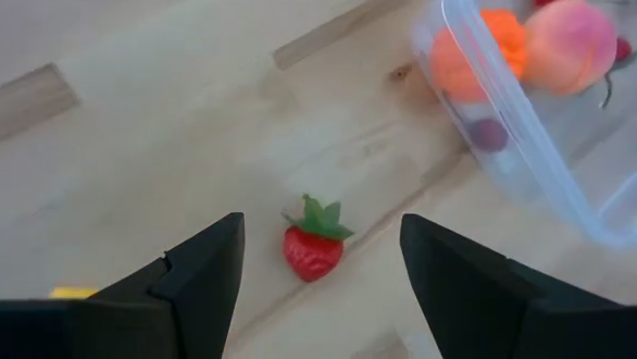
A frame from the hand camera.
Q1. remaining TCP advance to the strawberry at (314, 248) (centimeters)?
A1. 5.4

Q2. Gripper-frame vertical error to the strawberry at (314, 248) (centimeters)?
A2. down by 4.2

